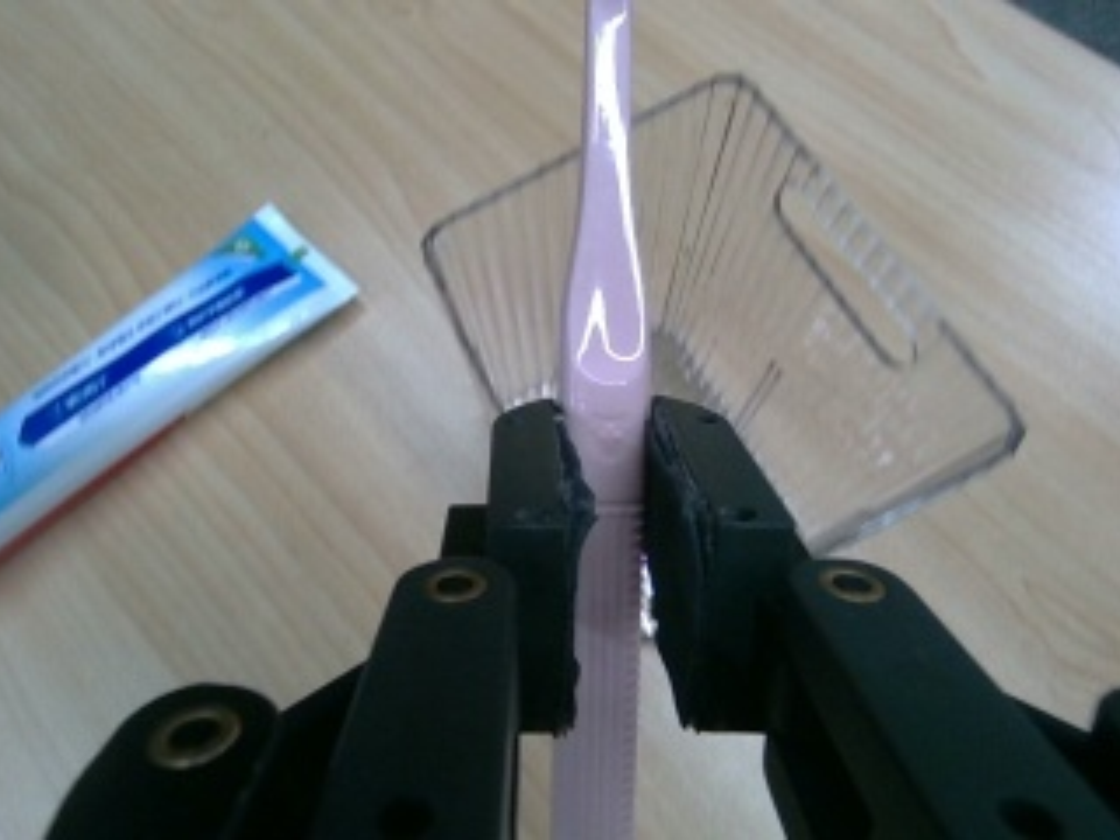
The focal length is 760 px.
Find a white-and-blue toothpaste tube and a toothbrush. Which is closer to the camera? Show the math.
White-and-blue toothpaste tube: at (264, 288), depth: about 28.6 cm
Toothbrush: at (603, 323), depth: about 9.5 cm
Compare the depths: 9.5 < 28.6
Closer to the camera: toothbrush
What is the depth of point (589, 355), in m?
0.095
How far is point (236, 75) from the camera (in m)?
0.349
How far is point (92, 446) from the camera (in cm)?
25.8
